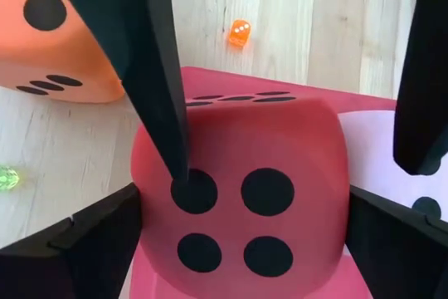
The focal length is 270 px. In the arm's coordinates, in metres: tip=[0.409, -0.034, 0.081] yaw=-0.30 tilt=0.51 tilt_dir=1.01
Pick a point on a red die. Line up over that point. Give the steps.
Red die: pixel (244, 232)
Spot straight below the gripper: (242, 194)
Gap right in the image ~ -0.001 m
Gap up in the image ~ -0.014 m
Image right, in the arm's axes = (cos(yaw), sin(yaw)) = (cos(-0.30), sin(-0.30)) = (0.955, -0.296)
Image up, in the arm's axes = (-sin(yaw), cos(yaw)) = (0.296, 0.955)
Move = gap right * image right + gap up * image up = -0.001 * (0.955, -0.296) + (-0.014) * (0.296, 0.955) = (-0.005, -0.013) m
Goal = tip + move = (0.409, -0.034) + (-0.005, -0.013) = (0.404, -0.047) m
Length of the move = sqrt((-0.005)**2 + (-0.013)**2) = 0.014 m
Already lined up (within 0.02 m)? 0.014 < 0.02, so yes
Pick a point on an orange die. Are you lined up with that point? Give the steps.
Orange die: pixel (240, 31)
Spot straight below the gripper: (242, 194)
Gap right in the image ~ 0.018 m
Gap up in the image ~ 0.120 m
Image right, in the arm's axes = (cos(yaw), sin(yaw)) = (cos(-0.30), sin(-0.30)) = (0.955, -0.296)
Image up, in the arm's axes = (-sin(yaw), cos(yaw)) = (0.296, 0.955)
Move = gap right * image right + gap up * image up = 0.018 * (0.955, -0.296) + 0.120 * (0.296, 0.955) = (0.053, 0.109) m
Goal = tip + move = (0.409, -0.034) + (0.053, 0.109) = (0.462, 0.075) m
Length of the move = sqrt(0.053**2 + 0.109**2) = 0.121 m
Lined up (within 0.02 m)? 0.121 >= 0.02, so no
